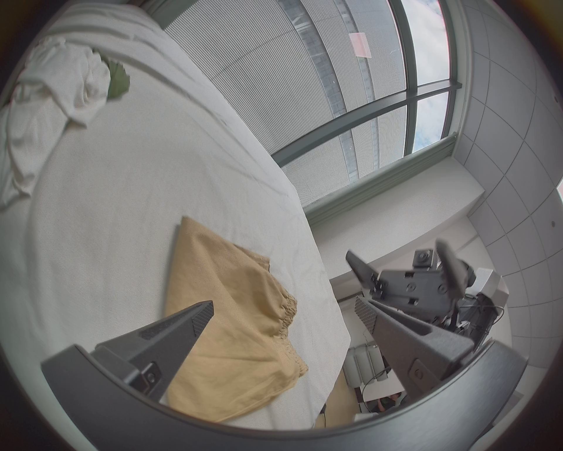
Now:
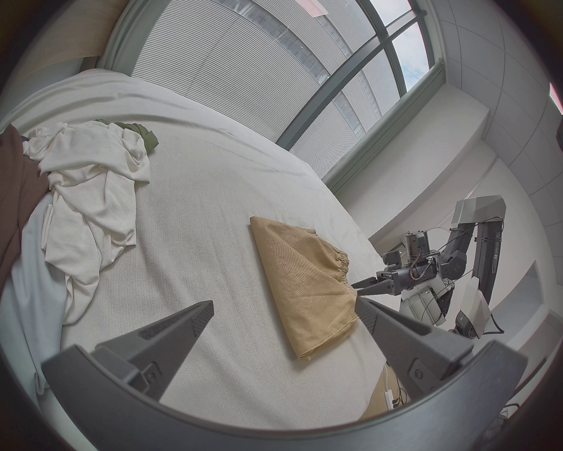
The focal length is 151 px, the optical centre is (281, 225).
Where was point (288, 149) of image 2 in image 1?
[281, 165]
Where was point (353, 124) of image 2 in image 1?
[351, 167]
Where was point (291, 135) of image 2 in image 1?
[288, 154]
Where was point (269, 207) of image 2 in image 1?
[222, 213]
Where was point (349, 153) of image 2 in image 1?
[337, 192]
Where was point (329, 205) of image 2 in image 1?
[299, 235]
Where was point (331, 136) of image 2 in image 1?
[326, 169]
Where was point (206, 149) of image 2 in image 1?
[182, 122]
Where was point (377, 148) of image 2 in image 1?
[365, 197]
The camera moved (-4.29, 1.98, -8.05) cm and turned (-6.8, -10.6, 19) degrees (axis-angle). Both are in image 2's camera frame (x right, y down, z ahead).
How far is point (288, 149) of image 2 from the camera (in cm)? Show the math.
Same point in image 1: (281, 165)
Lens distortion: too large to triangulate
Depth by eye ≈ 134.6 cm
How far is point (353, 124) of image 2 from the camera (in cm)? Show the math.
Same point in image 1: (351, 167)
Lens distortion: too large to triangulate
Depth by eye ≈ 133.8 cm
